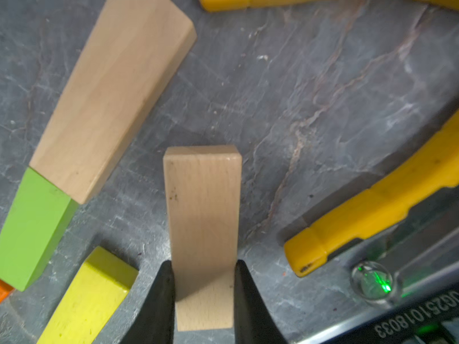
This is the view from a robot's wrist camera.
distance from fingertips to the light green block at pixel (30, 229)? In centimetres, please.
Roughly 9.8 cm.
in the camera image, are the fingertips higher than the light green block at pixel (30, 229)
Nope.
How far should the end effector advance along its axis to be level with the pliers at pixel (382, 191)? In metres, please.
Roughly 0.009 m.
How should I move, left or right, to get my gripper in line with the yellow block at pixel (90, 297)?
Left.
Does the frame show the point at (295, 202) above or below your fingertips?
Above.
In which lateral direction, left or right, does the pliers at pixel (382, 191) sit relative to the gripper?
Right.
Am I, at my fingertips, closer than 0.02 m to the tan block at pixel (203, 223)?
Nope.
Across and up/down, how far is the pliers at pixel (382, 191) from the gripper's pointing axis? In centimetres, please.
Right by 7.7 cm, up by 4.1 cm.
